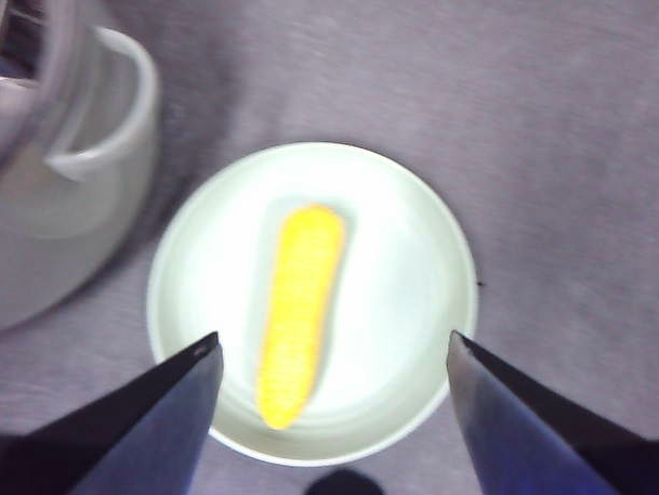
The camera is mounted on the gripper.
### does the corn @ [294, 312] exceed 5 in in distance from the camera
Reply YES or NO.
YES.

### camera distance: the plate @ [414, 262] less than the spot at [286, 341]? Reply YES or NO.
NO.

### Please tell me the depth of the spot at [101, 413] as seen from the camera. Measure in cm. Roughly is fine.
9 cm.

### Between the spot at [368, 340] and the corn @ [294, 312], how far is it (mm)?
61 mm.

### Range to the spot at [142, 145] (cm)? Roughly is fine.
28 cm.

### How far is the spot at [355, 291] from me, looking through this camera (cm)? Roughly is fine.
32 cm.

